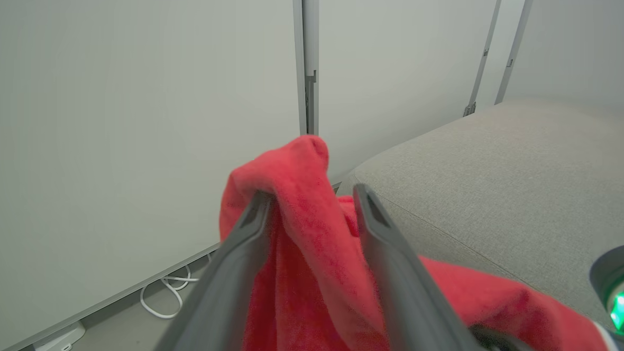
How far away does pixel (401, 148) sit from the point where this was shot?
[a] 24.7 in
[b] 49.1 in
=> a
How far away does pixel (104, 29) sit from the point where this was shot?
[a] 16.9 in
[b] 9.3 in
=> a
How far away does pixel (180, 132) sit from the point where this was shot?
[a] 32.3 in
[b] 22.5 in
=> b
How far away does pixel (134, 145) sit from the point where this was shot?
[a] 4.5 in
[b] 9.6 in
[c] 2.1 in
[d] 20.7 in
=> d
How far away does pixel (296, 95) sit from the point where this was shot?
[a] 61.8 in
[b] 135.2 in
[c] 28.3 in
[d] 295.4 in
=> c
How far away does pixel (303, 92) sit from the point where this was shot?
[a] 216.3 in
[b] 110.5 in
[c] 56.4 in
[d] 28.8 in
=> d
